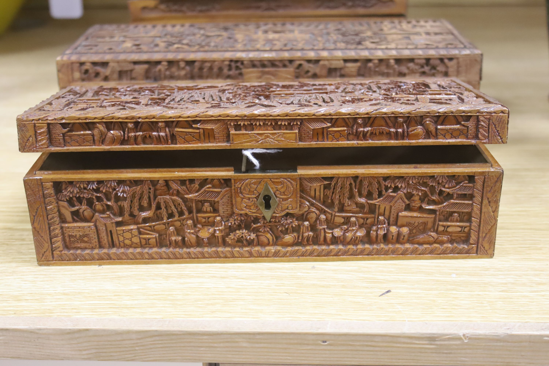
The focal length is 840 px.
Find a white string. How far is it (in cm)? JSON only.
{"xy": [257, 150], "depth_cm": 55.4}
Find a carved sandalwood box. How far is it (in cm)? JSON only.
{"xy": [261, 115], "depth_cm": 48.2}
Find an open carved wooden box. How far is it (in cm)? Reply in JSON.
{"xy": [264, 204], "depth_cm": 50.2}
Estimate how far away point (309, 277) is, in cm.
50.2
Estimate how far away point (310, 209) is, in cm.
50.4
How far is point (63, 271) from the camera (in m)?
0.51
